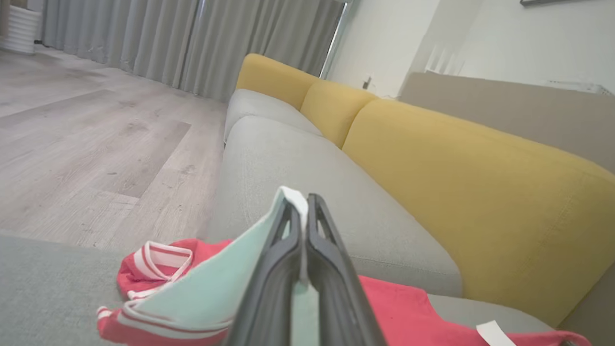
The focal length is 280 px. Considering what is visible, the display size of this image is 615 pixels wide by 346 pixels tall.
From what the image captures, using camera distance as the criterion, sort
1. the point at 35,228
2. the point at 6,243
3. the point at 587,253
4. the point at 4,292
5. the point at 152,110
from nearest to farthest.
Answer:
the point at 4,292, the point at 6,243, the point at 587,253, the point at 35,228, the point at 152,110

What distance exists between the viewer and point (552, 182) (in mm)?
604

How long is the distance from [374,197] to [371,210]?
0.144 meters

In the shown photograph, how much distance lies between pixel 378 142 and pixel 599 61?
2.899 ft

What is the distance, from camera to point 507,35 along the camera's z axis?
58.29 inches

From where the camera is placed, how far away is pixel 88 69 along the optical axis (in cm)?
254.3

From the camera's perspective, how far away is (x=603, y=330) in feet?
2.146

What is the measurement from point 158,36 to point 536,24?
333.4cm

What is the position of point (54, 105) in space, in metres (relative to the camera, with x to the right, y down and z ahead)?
(-1.436, -0.383, 1.517)

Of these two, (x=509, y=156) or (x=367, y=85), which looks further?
(x=367, y=85)

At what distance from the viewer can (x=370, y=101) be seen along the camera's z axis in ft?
5.174

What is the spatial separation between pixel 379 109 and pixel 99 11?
3.258 m

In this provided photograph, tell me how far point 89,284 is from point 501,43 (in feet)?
6.366

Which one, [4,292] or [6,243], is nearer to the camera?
[4,292]

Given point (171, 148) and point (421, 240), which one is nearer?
point (421, 240)

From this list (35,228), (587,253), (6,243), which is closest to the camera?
(6,243)

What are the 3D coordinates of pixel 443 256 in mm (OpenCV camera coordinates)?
(332, 204, 682)

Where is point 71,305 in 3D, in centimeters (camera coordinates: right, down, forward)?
(-19.4, 10.9, 21.5)

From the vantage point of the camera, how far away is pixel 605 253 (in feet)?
2.049

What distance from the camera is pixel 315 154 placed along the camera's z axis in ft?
3.411

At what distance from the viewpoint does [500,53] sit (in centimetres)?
149.3

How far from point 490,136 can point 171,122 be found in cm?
194.5

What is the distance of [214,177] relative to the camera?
4.690 feet
